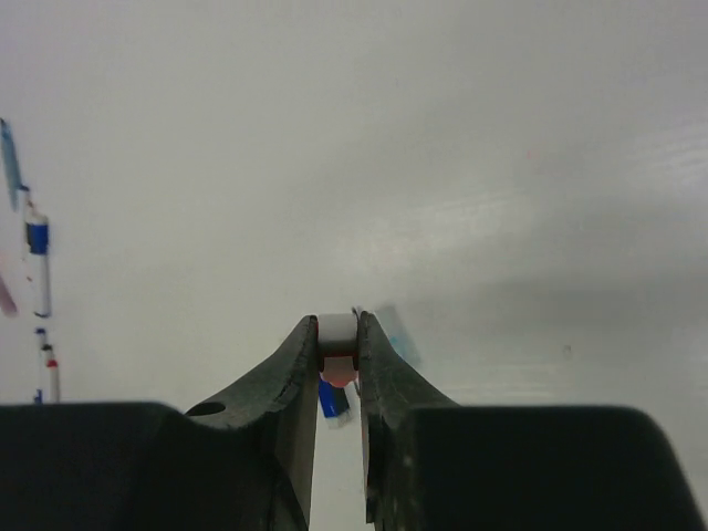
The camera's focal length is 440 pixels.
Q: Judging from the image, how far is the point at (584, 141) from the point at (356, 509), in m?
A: 0.239 metres
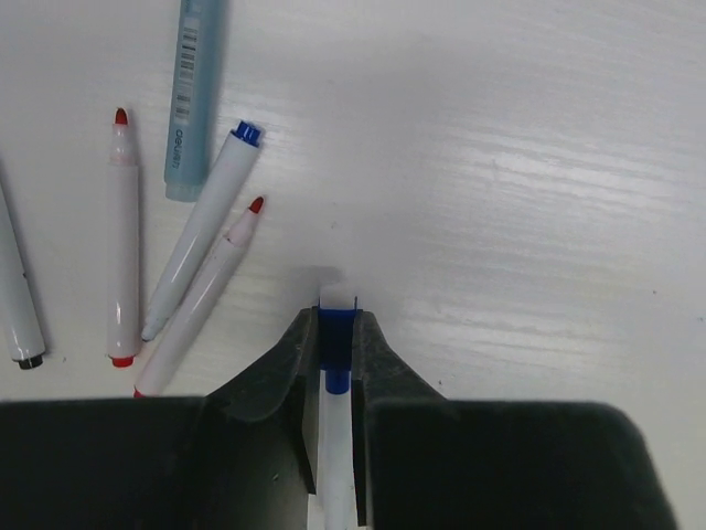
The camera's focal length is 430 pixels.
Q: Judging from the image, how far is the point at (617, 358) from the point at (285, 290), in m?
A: 0.128 metres
